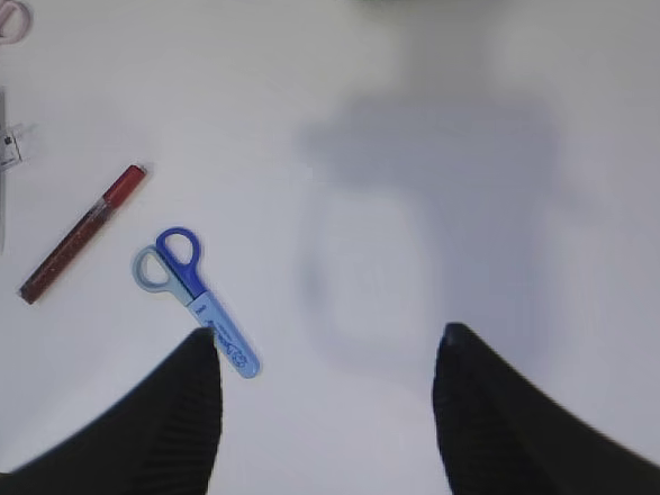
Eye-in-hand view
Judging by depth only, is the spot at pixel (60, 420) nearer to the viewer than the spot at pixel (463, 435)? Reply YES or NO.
NO

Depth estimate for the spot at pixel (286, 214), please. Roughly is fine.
40 cm

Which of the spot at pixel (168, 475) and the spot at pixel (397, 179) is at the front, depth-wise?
the spot at pixel (168, 475)

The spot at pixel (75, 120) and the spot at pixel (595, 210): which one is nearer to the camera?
the spot at pixel (595, 210)

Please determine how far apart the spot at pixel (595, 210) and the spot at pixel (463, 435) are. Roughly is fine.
31 cm

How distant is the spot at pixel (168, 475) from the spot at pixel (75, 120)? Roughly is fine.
40 cm

